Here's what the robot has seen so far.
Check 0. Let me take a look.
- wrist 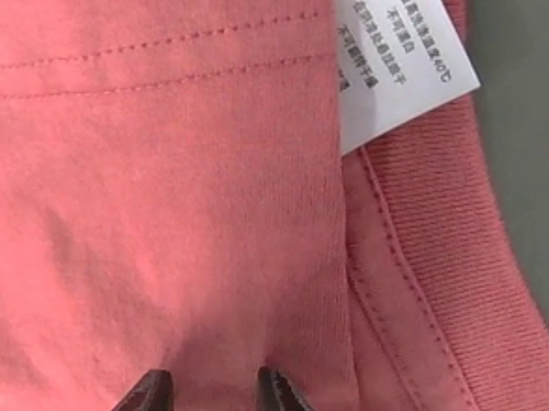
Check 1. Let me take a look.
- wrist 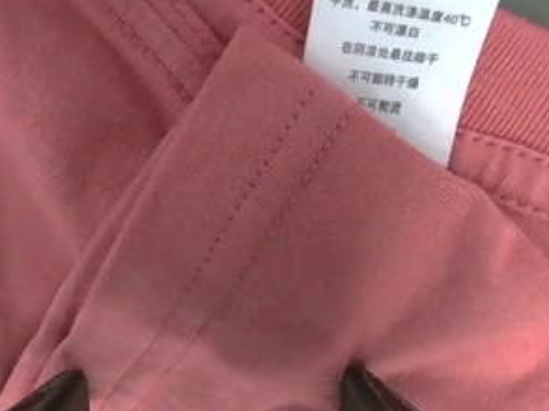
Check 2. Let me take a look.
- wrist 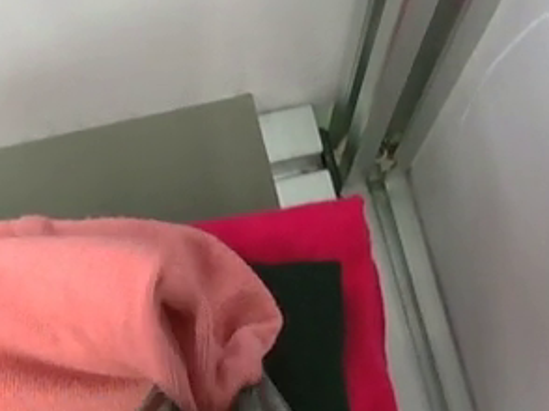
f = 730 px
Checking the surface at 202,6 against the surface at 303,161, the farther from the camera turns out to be the surface at 303,161.
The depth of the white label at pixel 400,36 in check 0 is 12 centimeters.
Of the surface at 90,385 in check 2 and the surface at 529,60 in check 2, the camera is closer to the surface at 90,385 in check 2.
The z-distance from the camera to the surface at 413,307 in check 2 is 31 centimeters.
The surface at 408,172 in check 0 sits 13 centimeters from the camera.
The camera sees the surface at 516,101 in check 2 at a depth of 21 centimeters.
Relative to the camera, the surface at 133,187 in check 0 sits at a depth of 14 centimeters.
